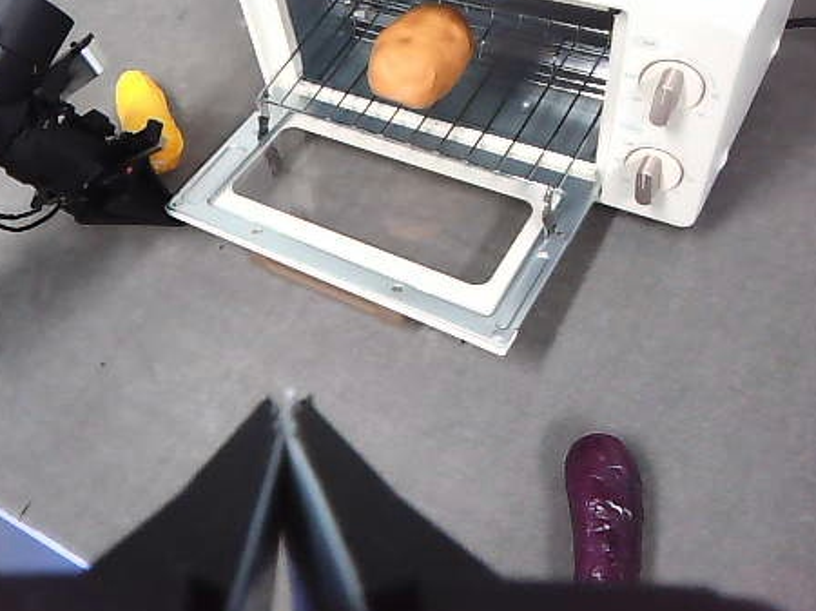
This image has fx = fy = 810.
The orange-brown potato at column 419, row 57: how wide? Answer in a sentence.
Side to side, the width of the orange-brown potato at column 419, row 57 is about 6.6 cm.
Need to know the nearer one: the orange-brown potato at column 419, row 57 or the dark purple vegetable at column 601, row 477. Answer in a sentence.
Of the orange-brown potato at column 419, row 57 and the dark purple vegetable at column 601, row 477, nearest the camera position is the dark purple vegetable.
